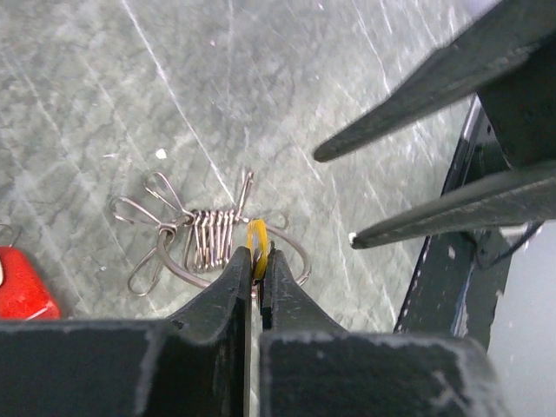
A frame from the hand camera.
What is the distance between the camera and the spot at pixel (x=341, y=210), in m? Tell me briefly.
The spot at pixel (x=341, y=210) has a depth from the camera of 0.301 meters.
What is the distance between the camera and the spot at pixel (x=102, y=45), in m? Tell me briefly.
The spot at pixel (x=102, y=45) has a depth from the camera of 0.225 meters.
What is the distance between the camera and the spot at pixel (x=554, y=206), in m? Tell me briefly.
The spot at pixel (x=554, y=206) has a depth from the camera of 0.103 meters.
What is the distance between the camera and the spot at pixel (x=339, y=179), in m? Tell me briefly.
The spot at pixel (x=339, y=179) has a depth from the camera of 0.307 meters.
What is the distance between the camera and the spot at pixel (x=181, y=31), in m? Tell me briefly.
The spot at pixel (x=181, y=31) has a depth from the camera of 0.258 meters.
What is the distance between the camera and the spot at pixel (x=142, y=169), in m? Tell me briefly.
The spot at pixel (x=142, y=169) has a depth from the camera of 0.221 meters.
